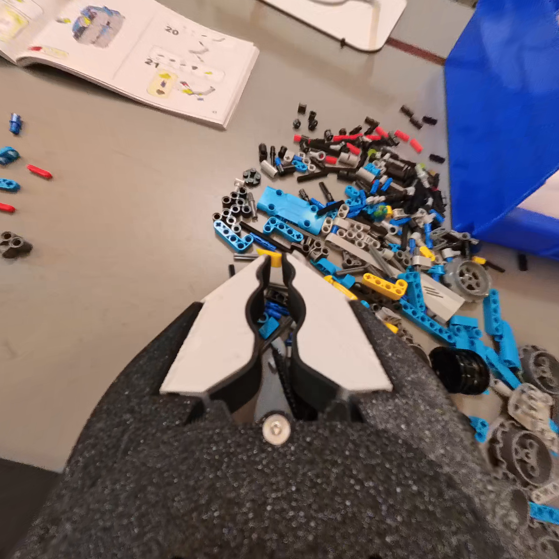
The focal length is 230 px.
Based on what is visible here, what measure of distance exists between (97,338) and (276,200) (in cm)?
16.1

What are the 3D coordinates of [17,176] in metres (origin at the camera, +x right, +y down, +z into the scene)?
(-0.195, -0.076, 0.175)

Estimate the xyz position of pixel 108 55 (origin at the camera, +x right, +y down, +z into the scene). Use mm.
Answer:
(-154, -202, 212)

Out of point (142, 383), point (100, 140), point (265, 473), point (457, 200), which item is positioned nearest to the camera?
point (265, 473)

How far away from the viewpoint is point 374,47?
29.1cm

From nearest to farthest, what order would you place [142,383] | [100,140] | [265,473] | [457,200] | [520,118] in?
[265,473] → [142,383] → [520,118] → [100,140] → [457,200]

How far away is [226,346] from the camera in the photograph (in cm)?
7.6

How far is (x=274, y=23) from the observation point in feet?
0.924

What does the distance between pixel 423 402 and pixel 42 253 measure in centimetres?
22.9

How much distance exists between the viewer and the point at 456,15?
0.354 m

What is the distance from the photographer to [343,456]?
0.155ft

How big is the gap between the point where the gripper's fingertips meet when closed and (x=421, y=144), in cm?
22.8

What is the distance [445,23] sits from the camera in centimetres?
34.3

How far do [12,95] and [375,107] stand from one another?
13.34 inches

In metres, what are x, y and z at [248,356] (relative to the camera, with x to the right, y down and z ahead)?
(-0.009, 0.024, 0.072)

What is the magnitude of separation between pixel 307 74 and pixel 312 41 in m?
0.061

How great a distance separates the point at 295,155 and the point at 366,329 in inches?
7.40

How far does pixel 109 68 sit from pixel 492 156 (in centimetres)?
33.6

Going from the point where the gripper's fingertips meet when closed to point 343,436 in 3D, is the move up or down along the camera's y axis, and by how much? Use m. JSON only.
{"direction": "down", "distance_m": 0.049}

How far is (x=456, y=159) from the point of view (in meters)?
0.237

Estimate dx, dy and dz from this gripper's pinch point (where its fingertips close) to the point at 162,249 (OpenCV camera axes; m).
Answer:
(-0.087, -0.008, 0.023)

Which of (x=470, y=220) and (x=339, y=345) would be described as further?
(x=470, y=220)

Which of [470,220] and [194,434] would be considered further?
[470,220]

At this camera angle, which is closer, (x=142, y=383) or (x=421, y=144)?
(x=142, y=383)

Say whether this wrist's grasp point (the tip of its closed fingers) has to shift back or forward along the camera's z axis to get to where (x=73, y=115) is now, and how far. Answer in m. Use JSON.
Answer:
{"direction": "forward", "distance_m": 0.047}

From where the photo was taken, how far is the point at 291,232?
191 mm

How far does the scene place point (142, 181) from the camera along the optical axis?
0.190 m
